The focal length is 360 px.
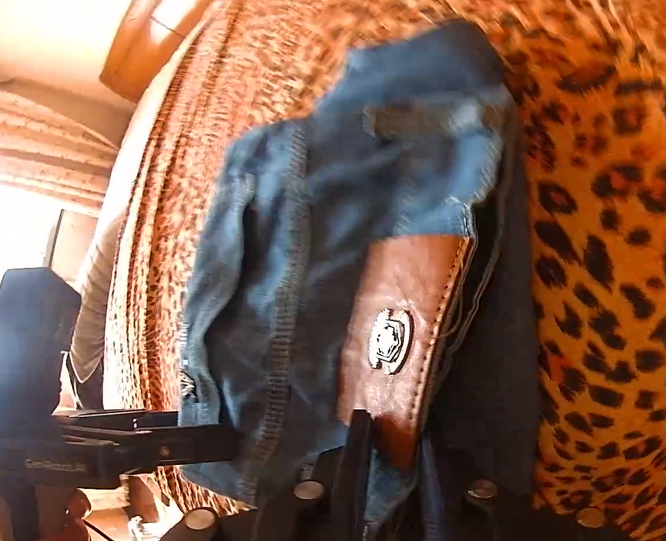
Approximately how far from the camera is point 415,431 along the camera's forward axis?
91 mm

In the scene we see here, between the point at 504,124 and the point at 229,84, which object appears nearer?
the point at 504,124

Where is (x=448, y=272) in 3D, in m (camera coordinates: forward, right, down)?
(0.098, 0.032, 0.000)

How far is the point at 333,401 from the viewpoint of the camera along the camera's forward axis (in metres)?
0.135

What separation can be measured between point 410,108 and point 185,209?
12.14 inches

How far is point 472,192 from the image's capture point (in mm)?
109

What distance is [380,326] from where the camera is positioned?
115 mm

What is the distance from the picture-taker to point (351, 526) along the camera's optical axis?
6.1 cm

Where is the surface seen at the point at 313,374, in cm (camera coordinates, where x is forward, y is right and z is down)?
(14.1, -0.8, 4.1)

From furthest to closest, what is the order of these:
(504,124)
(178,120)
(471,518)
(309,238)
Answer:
(178,120)
(309,238)
(504,124)
(471,518)

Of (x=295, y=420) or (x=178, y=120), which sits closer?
(x=295, y=420)

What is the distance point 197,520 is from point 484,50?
188mm

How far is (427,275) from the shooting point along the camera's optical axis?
105 millimetres

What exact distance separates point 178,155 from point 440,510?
0.503 meters

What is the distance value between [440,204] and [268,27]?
433mm

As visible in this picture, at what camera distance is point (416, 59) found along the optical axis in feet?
0.461

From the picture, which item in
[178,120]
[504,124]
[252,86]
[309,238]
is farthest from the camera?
[178,120]

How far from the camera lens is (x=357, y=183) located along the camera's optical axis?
0.144 m

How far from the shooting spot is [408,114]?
5.26 inches

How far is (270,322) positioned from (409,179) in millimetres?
82

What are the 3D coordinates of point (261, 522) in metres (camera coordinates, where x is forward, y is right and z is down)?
(0.060, -0.017, 0.050)

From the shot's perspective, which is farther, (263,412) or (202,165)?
(202,165)

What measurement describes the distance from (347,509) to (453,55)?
0.544 feet
